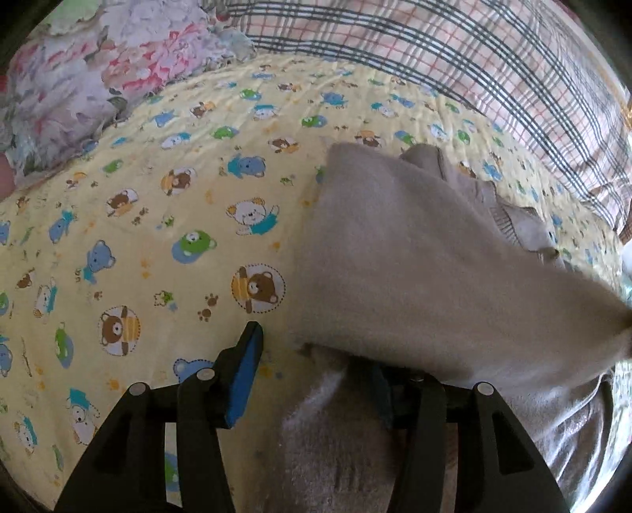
**I need to know if the point at (256,371) is closer than 20 centimetres to the camera.**
Yes.

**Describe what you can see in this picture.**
Two black grippers are reaching over a bed with a yellow cartoon-animal sheet, where a brownish-beige garment lies rumpled near floral and plaid bedding.

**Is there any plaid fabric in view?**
Yes, there is plaid fabric at the top right.

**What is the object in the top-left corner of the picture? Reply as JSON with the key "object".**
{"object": "floral fabric bedding"}

**Which one's further back, the point at (312,392) or the point at (167,124)? Reply in plain English.**
Depth comparison of the point at (312,392) and the point at (167,124): the farther is the point at (167,124).

**Is the beige knit sweater near (395,257) more remote from the camera than the yellow bear-print sheet near (158,237)?**
No.

**Which of the point at (203,383) or the point at (386,118) is the shorter distance from the camera? Reply in plain English.**
Looking at the point at (203,383) and the point at (386,118), what sits nearer the lens is the point at (203,383).

